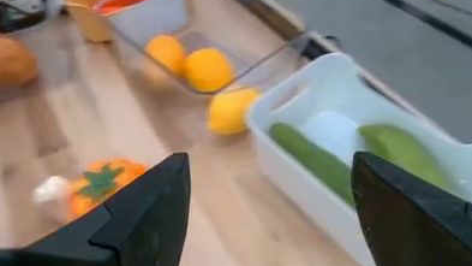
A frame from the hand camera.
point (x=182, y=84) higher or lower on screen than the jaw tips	higher
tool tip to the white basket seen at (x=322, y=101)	356 mm
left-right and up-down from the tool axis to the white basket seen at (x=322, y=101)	90 mm right, 99 mm down
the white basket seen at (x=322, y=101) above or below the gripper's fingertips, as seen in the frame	above
